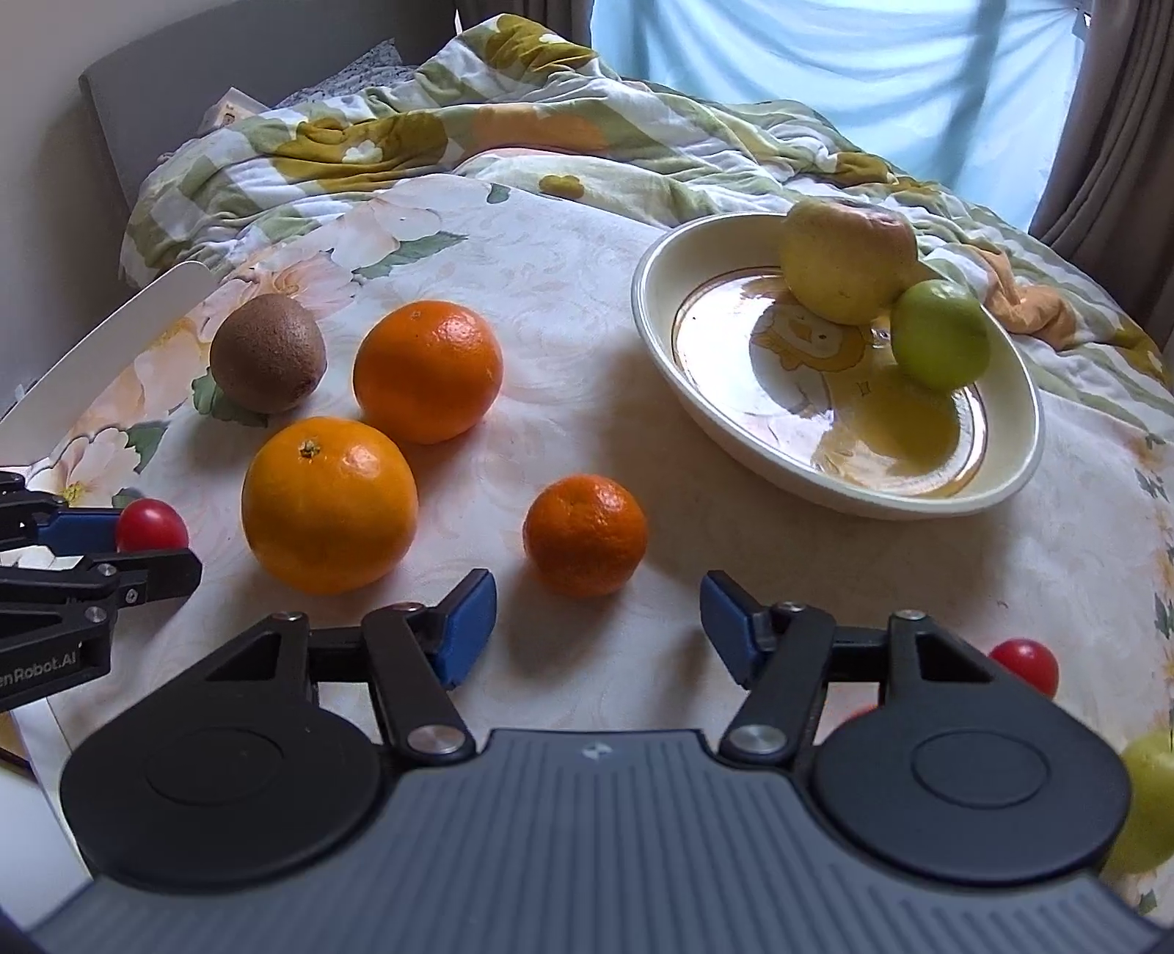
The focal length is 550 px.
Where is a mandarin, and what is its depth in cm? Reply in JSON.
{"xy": [585, 533], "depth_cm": 15.0}
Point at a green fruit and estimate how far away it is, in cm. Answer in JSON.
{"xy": [938, 340], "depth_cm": 19.7}
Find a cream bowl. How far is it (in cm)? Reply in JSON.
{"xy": [1023, 470], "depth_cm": 16.0}
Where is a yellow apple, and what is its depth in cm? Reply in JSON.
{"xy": [843, 261], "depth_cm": 21.5}
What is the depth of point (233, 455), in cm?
19.6
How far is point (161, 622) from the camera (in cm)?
14.6
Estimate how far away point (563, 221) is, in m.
0.317
